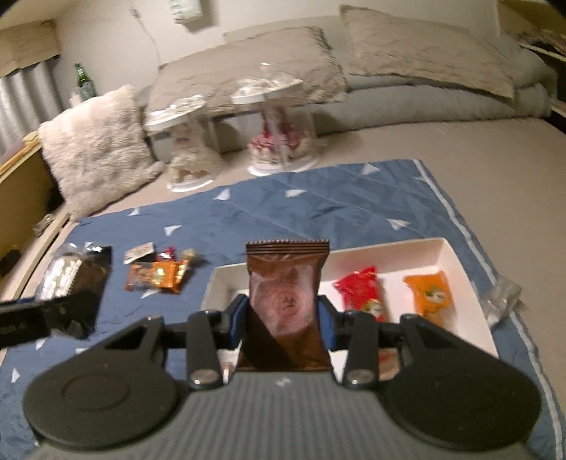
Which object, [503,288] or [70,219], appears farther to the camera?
[70,219]

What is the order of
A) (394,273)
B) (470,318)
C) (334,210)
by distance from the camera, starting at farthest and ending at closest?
1. (334,210)
2. (394,273)
3. (470,318)

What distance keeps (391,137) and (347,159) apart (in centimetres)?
19.9

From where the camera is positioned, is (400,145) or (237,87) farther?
(237,87)

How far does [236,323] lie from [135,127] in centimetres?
88.3

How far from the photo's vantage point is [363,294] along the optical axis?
29.9 cm

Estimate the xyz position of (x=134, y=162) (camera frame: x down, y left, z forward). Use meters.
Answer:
(-0.252, 0.486, 0.725)

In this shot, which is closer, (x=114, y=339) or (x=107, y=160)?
(x=114, y=339)

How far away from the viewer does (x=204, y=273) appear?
1.390 ft

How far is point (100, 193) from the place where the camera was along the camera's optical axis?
668mm

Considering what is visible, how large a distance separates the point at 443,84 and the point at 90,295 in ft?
3.492

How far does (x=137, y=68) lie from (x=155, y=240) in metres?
0.989

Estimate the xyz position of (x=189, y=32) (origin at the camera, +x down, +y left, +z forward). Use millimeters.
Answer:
(-907, 414, 825)

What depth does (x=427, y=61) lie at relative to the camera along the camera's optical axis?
0.655 m

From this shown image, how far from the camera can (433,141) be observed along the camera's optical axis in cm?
64.7

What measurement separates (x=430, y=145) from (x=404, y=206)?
1.137 ft

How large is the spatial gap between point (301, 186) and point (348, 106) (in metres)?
0.422

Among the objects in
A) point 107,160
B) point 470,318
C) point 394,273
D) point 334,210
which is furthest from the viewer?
point 107,160

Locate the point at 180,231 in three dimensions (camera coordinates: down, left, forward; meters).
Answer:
(-0.017, 0.218, 0.523)

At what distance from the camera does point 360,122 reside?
775mm

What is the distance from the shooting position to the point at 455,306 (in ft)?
0.872

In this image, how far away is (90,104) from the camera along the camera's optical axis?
59.1cm

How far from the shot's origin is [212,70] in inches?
29.82
